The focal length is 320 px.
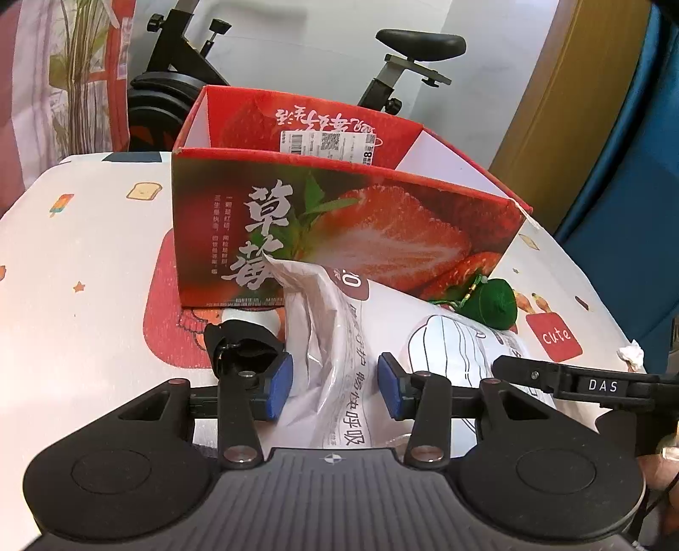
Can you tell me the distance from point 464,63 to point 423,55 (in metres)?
0.229

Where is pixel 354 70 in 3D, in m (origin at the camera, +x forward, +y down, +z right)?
(0.928, -0.755, 0.072)

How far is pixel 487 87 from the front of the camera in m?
0.670

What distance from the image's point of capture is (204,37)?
738mm

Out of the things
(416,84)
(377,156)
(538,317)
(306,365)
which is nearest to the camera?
(306,365)

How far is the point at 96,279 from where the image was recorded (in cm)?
22.2

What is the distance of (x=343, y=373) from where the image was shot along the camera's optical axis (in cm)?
13.5

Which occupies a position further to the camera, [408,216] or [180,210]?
[408,216]

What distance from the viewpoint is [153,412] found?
77 mm

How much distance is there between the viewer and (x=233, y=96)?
1.018 feet

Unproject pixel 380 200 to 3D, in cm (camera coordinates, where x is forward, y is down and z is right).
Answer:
(20.2, -5.6, 3.1)

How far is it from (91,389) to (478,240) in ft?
1.074

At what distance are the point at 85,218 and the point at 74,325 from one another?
0.156m

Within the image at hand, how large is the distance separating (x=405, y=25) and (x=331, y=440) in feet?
4.045

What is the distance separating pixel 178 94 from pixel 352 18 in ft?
2.089

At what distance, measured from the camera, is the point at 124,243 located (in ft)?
0.859

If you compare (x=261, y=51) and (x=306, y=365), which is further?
(x=261, y=51)

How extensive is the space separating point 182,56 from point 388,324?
2.742ft

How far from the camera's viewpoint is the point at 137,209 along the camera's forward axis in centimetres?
30.3

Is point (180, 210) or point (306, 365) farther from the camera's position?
point (180, 210)

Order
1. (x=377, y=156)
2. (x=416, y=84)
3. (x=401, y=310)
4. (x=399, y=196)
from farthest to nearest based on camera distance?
(x=416, y=84), (x=377, y=156), (x=399, y=196), (x=401, y=310)

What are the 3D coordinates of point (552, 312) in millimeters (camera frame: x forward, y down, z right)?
(381, 39, 319)

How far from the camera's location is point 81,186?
30.7cm
